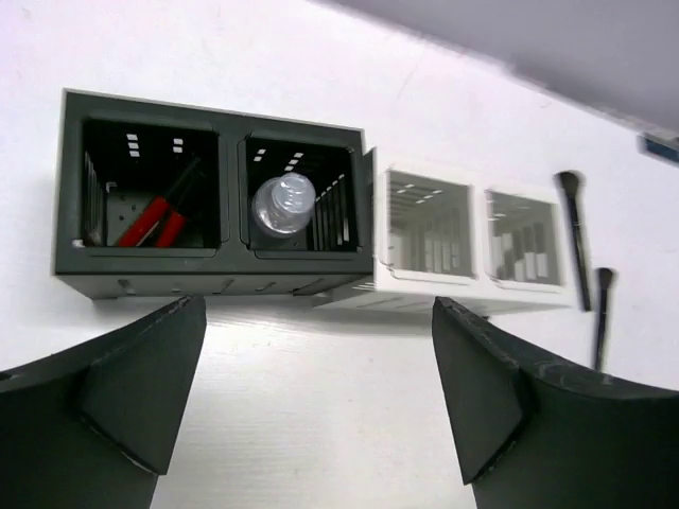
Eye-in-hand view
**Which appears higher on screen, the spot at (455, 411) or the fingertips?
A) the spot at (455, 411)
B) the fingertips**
B

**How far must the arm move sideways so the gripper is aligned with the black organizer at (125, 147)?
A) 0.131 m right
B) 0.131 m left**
B

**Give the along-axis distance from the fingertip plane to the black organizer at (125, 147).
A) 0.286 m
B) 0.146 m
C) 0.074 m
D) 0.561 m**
B

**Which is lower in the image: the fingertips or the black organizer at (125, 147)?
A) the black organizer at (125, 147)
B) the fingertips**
B

